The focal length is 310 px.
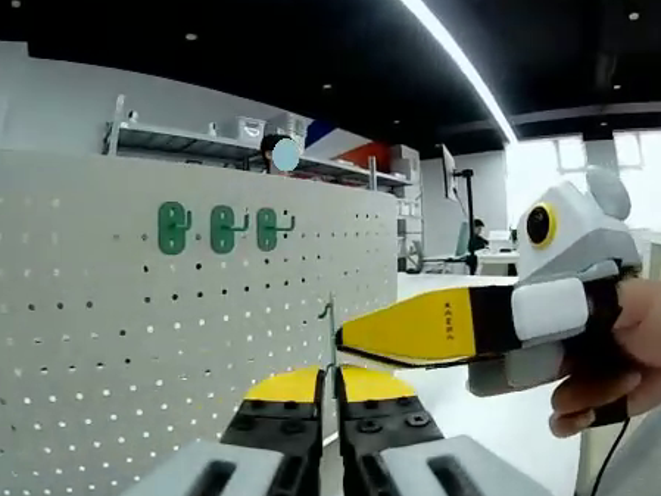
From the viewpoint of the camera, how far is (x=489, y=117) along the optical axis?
13.475ft

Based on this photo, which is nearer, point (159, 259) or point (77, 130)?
point (159, 259)

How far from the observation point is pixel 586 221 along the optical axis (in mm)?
122

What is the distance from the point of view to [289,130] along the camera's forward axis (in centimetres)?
286.1

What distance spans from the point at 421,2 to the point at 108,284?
237.9 cm

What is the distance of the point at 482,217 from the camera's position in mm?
5092

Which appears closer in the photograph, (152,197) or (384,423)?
(384,423)

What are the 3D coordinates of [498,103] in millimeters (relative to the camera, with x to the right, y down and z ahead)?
(2198, -1816, 3293)

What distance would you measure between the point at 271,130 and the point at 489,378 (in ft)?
9.673

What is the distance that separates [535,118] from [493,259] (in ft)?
8.548

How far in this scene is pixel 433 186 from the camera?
5.260 meters

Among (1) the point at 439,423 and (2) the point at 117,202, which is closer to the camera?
(2) the point at 117,202

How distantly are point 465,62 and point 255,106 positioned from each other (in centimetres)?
230.5

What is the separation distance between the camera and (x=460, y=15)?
2001 mm

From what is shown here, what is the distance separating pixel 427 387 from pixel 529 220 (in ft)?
1.627

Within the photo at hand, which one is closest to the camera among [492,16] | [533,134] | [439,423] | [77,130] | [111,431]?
[111,431]

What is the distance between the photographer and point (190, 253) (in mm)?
253

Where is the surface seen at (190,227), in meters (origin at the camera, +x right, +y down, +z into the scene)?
(-0.122, -0.016, 0.252)

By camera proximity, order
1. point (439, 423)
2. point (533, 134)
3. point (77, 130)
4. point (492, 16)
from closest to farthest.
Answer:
1. point (439, 423)
2. point (77, 130)
3. point (492, 16)
4. point (533, 134)

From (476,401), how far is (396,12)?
2.726 meters

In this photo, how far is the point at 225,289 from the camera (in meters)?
0.281

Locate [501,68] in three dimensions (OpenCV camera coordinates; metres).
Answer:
(2.023, -2.041, 2.785)

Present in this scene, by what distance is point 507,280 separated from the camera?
1.559 meters
